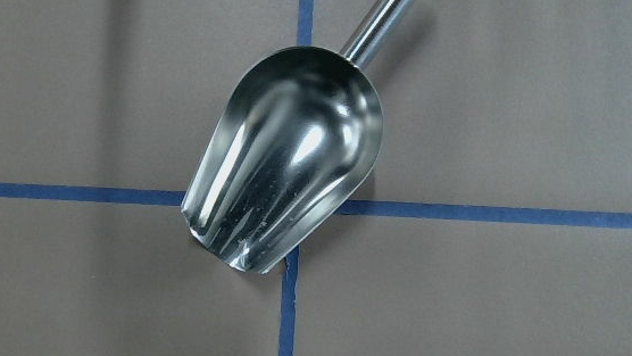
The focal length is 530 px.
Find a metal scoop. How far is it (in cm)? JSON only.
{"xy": [296, 140], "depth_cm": 33.4}
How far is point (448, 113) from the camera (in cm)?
35.4
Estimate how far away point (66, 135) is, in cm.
36.6
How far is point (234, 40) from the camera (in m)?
0.37
